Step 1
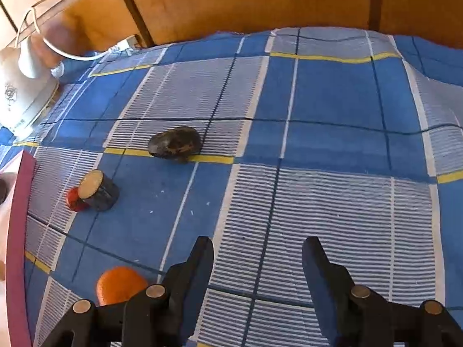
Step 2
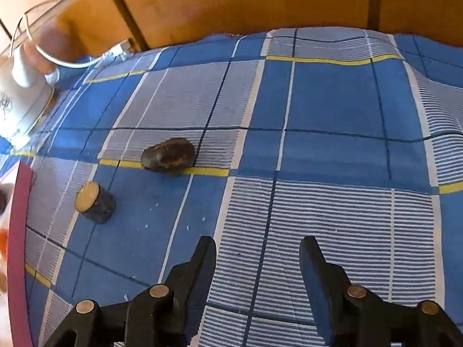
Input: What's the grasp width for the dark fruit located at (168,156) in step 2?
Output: 3 centimeters
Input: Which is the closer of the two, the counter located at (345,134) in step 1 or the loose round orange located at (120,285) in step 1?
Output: The loose round orange
